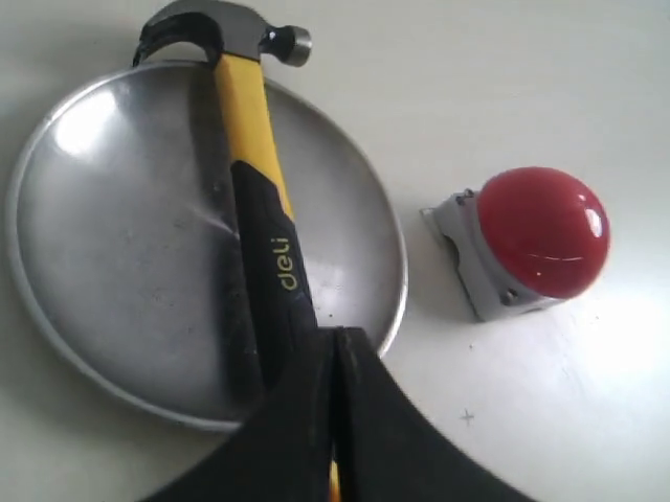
(1) Quick one: the surface at [247, 273] nearer the lens than the surface at [544, 19]? Answer yes or no.
Solution: Yes.
(2) What is the direct line distance between the surface at [594, 182] and the surface at [423, 195]? Measure in meters. Leave out the unit.
Solution: 0.210
(3) Check which of the surface at [594, 182] and the surface at [438, 225] is farther from the camera.
Solution: surface at [594, 182]
(4) Find the depth of the surface at [63, 23]. Measure in meters. Leave out the unit.
Solution: 0.286
(5) is the surface at [423, 195] more distant from the lens than the surface at [394, 371]
Answer yes or no.
Solution: Yes.
(6) I need the actual distance from the surface at [544, 19] to the surface at [438, 225], not the on-screen one. Measure in meters. Leave out the unit.
Solution: 0.370
(7) Report the point-to-point distance between the surface at [247, 273] and the surface at [63, 23]. Measure in meters. Leave out the unit.
Solution: 0.179
